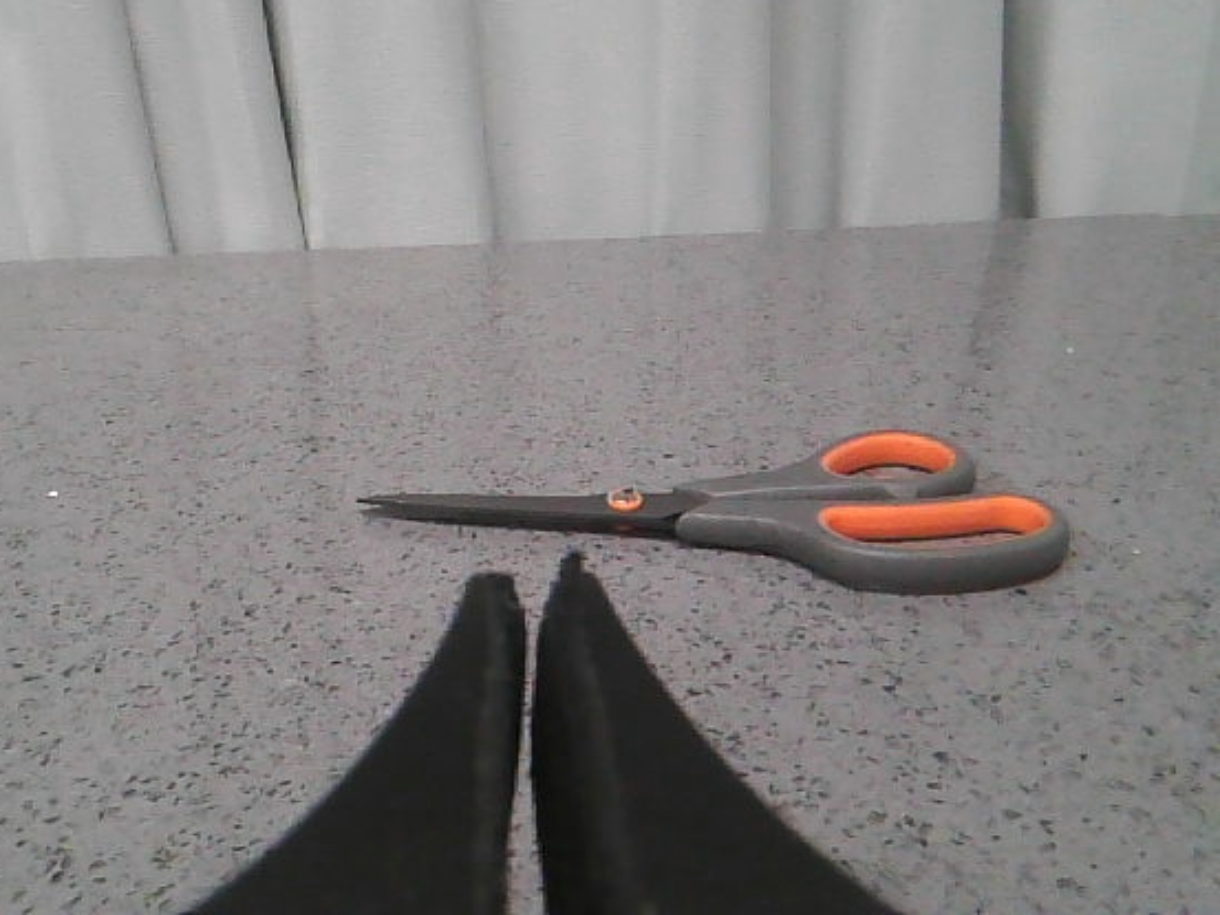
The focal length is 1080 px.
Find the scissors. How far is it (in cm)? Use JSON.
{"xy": [753, 512], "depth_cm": 30.9}
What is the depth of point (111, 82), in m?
0.560
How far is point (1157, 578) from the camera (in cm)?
29.2
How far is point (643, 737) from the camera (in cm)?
8.2
